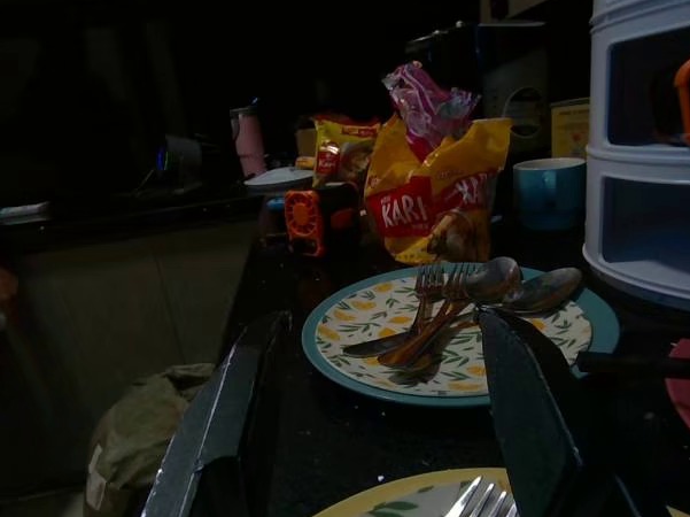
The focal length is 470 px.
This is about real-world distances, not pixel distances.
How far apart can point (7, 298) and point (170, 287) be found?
298 mm

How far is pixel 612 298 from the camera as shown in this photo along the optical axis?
1.240 feet

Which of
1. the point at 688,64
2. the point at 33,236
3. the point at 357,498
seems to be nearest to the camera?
the point at 357,498

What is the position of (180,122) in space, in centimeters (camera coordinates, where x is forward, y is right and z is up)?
(117.8, -41.7, 34.6)

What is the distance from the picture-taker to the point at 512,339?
91 millimetres

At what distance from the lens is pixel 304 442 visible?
0.859ft

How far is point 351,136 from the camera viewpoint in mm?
670

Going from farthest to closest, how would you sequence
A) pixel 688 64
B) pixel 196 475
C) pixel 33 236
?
pixel 33 236 → pixel 688 64 → pixel 196 475

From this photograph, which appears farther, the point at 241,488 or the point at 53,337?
the point at 53,337

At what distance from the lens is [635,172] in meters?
0.364

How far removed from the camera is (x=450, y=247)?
1.521 feet

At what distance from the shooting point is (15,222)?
0.972 m

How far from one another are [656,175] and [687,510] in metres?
0.247

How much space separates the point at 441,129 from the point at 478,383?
31.6 cm

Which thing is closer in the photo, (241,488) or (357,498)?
(241,488)

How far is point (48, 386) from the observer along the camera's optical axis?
1.027m

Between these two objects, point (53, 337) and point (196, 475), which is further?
point (53, 337)

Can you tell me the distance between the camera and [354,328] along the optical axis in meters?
0.360

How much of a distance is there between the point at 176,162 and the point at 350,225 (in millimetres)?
726

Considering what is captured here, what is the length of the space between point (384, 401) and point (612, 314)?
17.0 centimetres

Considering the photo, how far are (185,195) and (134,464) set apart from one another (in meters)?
0.566

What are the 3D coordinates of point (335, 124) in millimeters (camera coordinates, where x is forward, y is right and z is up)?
(678, -13, 196)

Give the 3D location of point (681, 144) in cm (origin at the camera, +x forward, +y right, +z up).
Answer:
(32.8, 24.1, 8.2)
